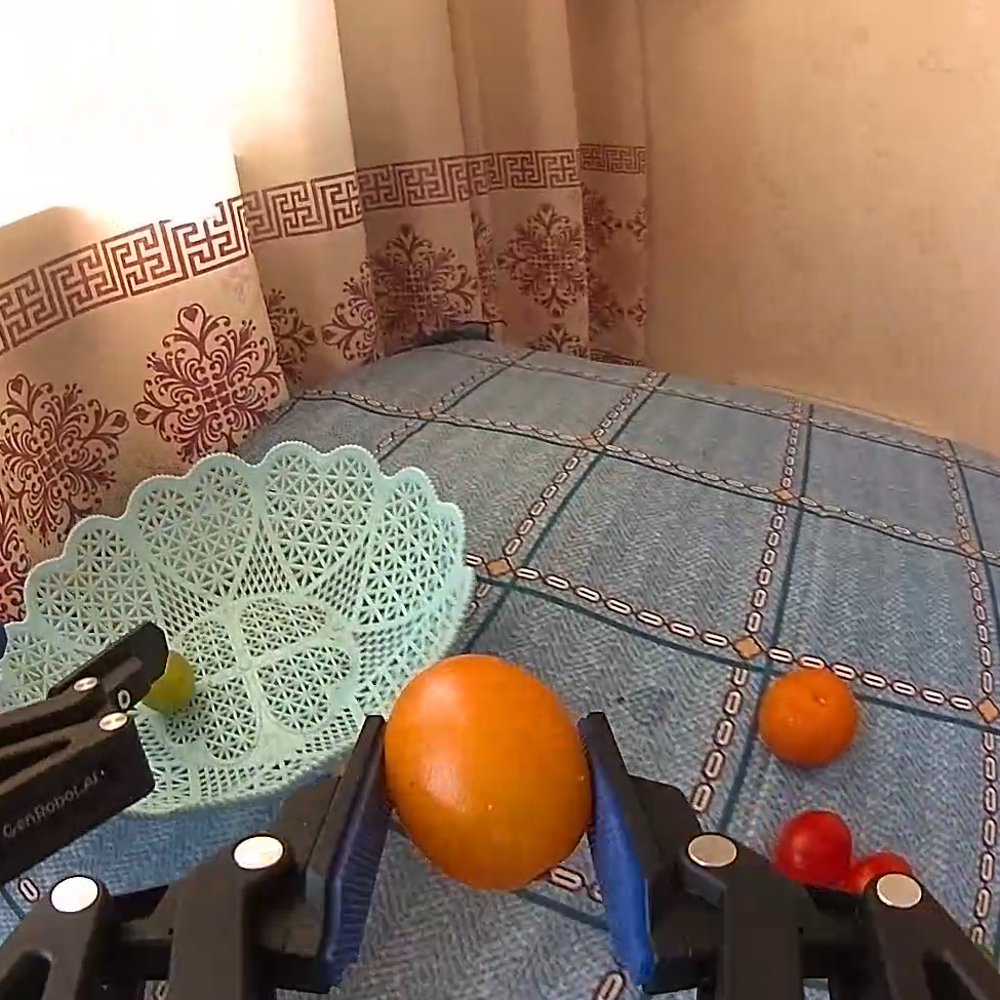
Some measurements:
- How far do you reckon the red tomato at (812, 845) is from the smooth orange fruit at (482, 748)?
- Approximately 15 centimeters
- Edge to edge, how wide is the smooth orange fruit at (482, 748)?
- Approximately 3 centimeters
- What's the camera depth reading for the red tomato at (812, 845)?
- Approximately 17 centimeters
